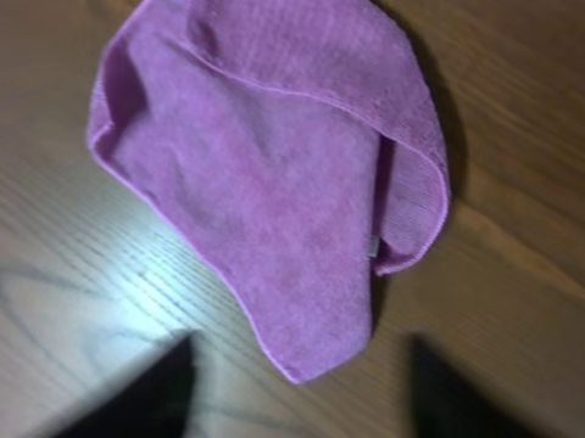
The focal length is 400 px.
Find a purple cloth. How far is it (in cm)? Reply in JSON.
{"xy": [266, 129], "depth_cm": 27.7}
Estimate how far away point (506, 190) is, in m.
0.267
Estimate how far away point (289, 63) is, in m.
0.271
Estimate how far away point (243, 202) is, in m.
0.284
